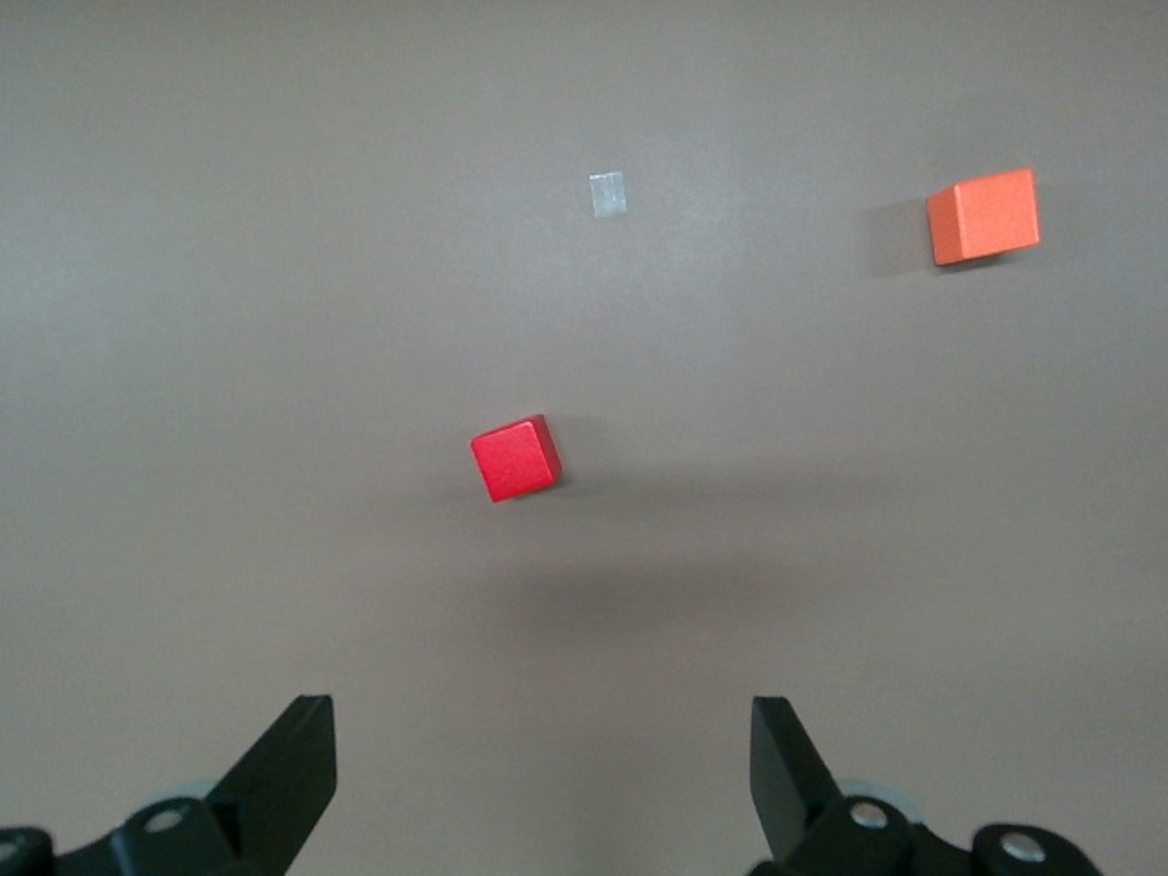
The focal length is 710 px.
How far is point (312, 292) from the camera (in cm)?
54.2
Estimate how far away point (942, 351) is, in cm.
51.2
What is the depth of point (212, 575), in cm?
58.7
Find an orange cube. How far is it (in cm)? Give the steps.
Pixel: (982, 218)
Endpoints: (975, 179), (992, 256)
Size in the image = √((992 - 975)² + (256 - 179)²) = 79 px
Actual size ≈ 5.1 cm
Distance = focal length × actual size / size in the image = 710 × 5.1 / 79 = 45.8 cm
